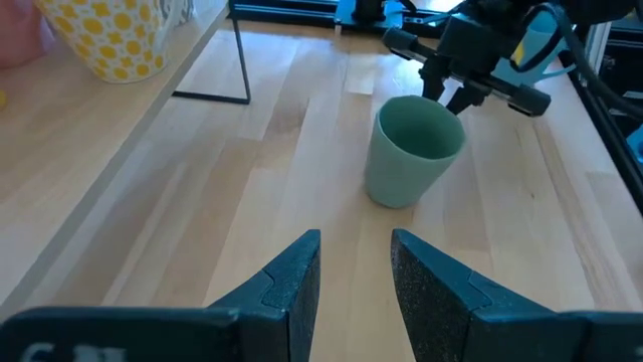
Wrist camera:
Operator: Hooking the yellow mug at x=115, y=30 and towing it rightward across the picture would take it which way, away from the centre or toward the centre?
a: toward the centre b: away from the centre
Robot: a: toward the centre
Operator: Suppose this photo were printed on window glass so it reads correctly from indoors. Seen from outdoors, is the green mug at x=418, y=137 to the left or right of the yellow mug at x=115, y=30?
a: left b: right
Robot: a: left
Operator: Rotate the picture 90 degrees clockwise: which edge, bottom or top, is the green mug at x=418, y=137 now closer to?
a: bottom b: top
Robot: a: bottom
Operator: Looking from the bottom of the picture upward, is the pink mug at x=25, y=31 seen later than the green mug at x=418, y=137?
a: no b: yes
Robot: b: yes
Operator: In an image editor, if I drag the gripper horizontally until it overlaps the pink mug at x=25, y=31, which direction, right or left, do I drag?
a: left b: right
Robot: a: left
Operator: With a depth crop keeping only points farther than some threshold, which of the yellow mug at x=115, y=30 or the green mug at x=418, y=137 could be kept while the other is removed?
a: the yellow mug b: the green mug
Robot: b: the green mug
